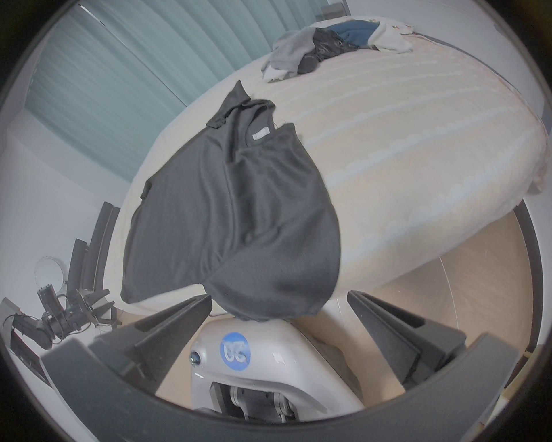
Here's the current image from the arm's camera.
Input: I want to know how far the spot at pixel (170,250) is from the spot at pixel (253,290). Use cm.
Output: approx 18.2cm
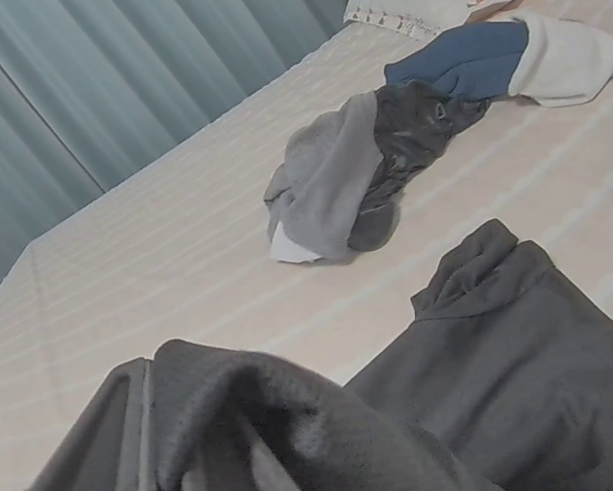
Input: I want to know how far the spot at pixel (217,252) is from the spot at pixel (145,9). Use cm.
Output: approx 120.7cm
